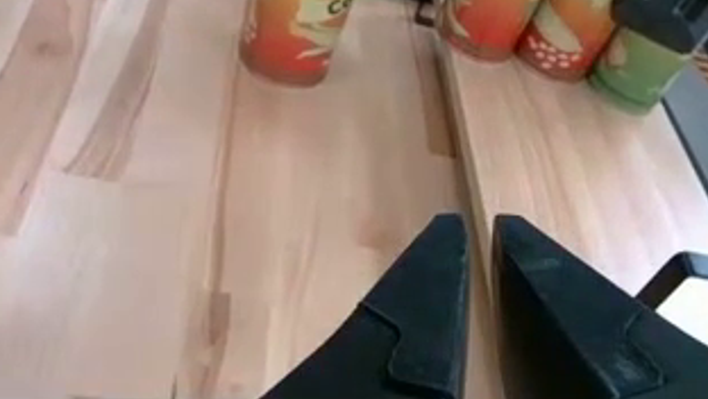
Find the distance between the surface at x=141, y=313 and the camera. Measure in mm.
Roughly 387 millimetres.
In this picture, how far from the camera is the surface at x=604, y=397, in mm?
60 millimetres from the camera.
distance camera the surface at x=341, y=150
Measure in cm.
50.9 centimetres.
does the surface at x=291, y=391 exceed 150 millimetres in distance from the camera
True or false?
false
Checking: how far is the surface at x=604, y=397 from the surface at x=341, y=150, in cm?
Looks like 45.3 centimetres.
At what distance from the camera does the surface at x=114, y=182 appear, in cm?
43.5 centimetres, roughly.
